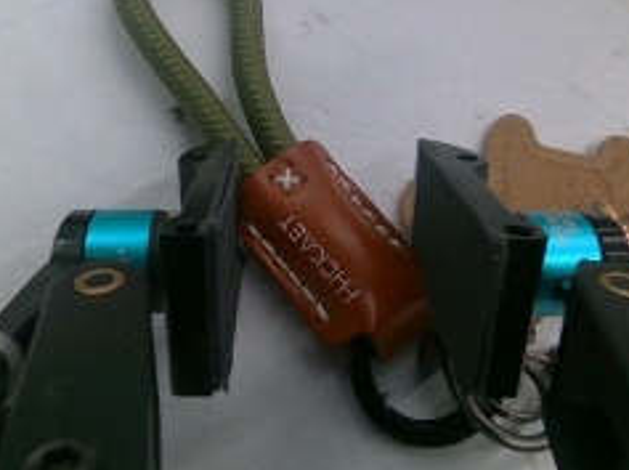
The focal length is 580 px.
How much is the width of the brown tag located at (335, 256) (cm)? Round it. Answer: approximately 2 cm
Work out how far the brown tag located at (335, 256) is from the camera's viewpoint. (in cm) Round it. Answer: approximately 9 cm
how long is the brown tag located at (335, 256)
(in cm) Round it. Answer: approximately 4 cm
